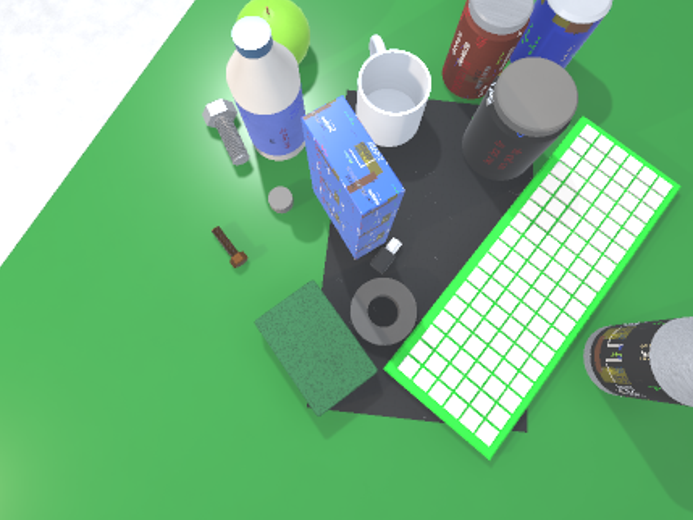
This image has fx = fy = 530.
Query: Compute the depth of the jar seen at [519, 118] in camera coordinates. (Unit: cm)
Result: 44.8 centimeters
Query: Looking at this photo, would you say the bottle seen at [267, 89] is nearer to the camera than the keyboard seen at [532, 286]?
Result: Yes
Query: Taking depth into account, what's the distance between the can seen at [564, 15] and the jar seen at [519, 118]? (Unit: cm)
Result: 12.8 centimeters
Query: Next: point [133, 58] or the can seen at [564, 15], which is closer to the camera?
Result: The can seen at [564, 15]
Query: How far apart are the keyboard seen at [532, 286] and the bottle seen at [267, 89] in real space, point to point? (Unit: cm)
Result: 32.7 centimeters
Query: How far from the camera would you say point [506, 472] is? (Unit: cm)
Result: 52.4 centimeters
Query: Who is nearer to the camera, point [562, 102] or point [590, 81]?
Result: Point [562, 102]
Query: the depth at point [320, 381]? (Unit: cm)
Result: 50.3 centimeters
